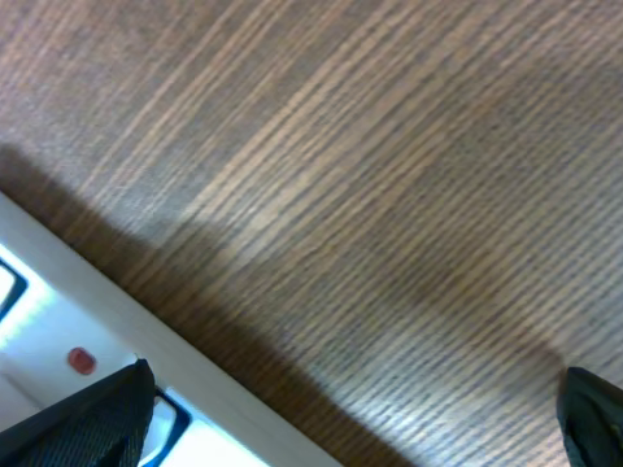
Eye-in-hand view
the socket @ (24, 326) L/R of the fingertips ... left
up-down alignment to the socket @ (24, 326), tool frame ... up by 0.7 cm
fingertip approach distance the socket @ (24, 326) ... 1.2 cm
